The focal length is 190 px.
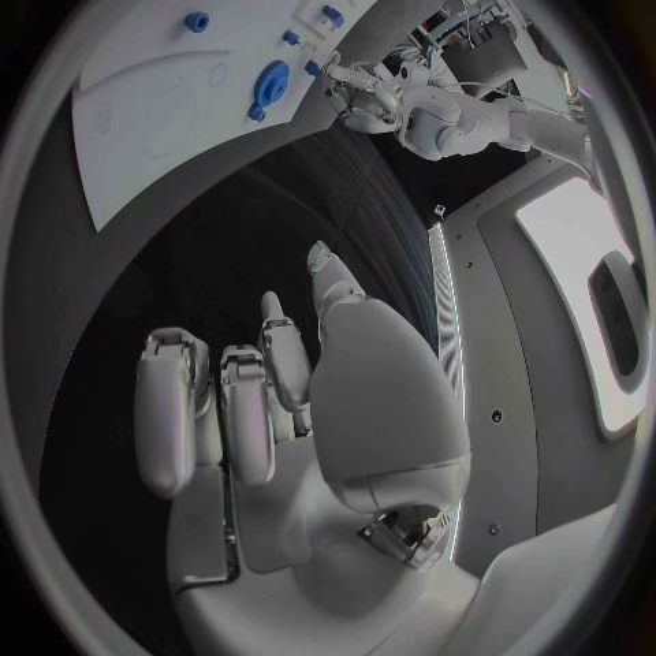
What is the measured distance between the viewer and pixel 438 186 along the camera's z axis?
2.23 metres

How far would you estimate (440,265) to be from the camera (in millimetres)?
2036

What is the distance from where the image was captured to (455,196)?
219.0cm

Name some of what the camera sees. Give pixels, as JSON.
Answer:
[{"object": "disc", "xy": [268, 86]}]

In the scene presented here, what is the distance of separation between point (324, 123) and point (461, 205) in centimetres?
298.8

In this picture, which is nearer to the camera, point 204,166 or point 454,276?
point 204,166

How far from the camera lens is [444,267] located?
1.97 m

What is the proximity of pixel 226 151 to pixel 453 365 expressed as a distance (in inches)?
68.33

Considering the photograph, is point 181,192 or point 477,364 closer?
point 181,192

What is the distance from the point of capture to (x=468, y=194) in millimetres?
2076

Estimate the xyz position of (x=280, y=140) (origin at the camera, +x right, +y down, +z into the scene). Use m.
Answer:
(-0.101, -0.367, 0.358)

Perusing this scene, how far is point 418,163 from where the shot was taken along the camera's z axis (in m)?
2.11

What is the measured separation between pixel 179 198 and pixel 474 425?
1.68 meters

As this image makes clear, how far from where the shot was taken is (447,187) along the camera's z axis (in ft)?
7.14

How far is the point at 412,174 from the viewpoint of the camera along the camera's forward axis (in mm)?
2254

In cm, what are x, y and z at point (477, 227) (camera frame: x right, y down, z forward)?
(201.3, -103.7, 176.1)

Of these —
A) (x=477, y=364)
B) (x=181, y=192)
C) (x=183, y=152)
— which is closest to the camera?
(x=183, y=152)

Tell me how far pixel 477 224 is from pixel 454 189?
0.75 m
